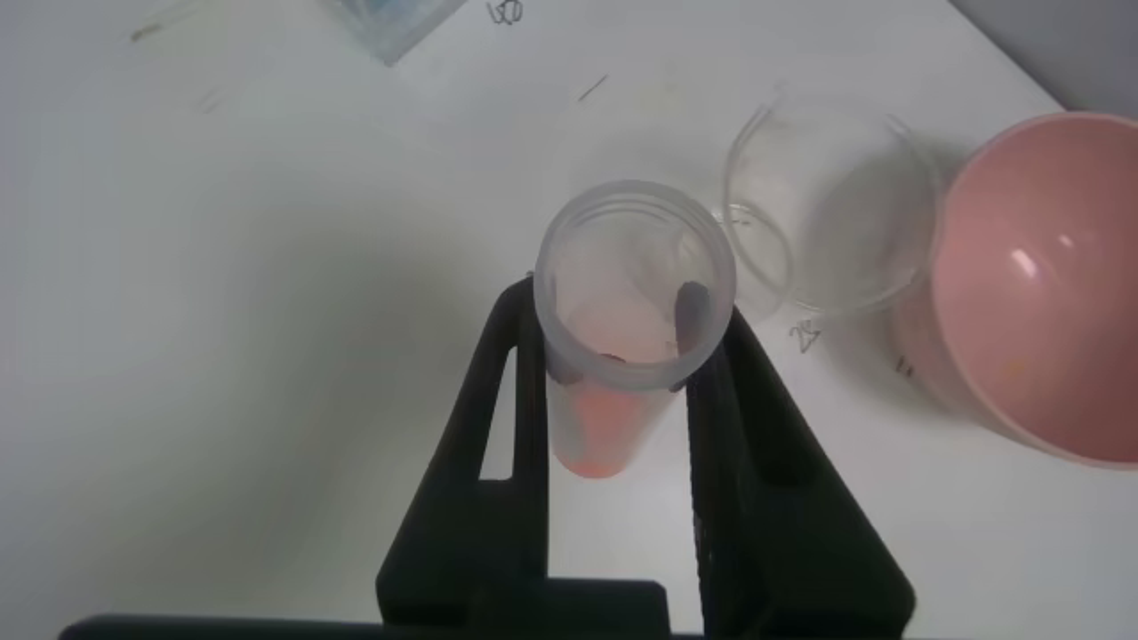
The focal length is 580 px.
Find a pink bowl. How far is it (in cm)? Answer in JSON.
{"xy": [1017, 322], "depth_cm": 29.3}
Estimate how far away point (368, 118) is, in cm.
29.6
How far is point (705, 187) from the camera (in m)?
0.305
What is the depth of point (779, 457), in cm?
8.1
